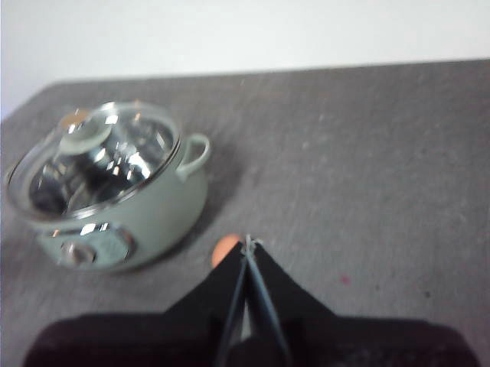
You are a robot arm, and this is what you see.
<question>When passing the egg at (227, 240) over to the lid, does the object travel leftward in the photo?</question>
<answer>yes</answer>
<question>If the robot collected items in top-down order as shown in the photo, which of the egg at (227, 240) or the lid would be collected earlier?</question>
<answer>the lid</answer>
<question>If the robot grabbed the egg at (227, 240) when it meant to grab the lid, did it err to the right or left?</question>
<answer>right</answer>
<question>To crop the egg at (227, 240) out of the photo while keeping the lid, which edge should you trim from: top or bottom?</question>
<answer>bottom</answer>
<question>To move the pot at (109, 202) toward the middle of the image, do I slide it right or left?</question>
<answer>right</answer>
